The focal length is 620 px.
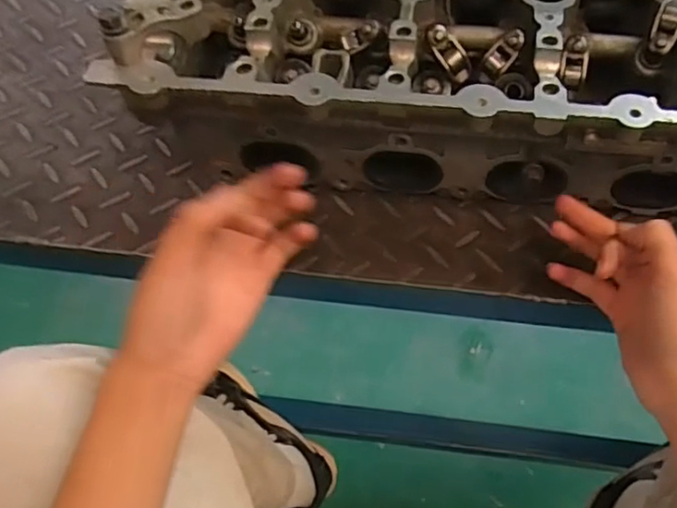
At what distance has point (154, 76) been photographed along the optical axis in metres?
0.394

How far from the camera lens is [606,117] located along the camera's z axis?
340 mm

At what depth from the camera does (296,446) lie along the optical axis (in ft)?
2.542

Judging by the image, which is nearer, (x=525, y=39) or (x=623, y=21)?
(x=525, y=39)

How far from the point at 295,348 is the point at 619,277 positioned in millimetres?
838

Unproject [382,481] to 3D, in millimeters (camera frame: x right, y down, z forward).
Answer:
(78, 386, 1040)

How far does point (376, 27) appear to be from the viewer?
411 mm

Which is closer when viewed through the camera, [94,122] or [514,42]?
[514,42]

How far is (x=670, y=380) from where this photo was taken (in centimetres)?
32.9

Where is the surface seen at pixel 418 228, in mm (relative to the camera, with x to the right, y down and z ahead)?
(63, -20, 475)

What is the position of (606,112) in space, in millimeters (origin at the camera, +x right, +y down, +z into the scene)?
(155, -82, 342)

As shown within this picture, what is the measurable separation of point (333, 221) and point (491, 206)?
125mm

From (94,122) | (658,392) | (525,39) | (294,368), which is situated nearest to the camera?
(658,392)

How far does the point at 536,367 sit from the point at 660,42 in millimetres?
780

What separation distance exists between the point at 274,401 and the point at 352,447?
222mm

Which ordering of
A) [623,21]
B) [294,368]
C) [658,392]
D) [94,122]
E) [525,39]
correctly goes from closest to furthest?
[658,392] → [525,39] → [623,21] → [94,122] → [294,368]

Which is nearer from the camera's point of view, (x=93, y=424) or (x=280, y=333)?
(x=93, y=424)

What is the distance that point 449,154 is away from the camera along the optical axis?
1.455 feet

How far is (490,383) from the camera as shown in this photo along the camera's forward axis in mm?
1102

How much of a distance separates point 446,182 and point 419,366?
738 millimetres

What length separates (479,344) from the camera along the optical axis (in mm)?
1128

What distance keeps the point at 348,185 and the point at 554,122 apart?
0.623 feet

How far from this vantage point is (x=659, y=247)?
336 millimetres
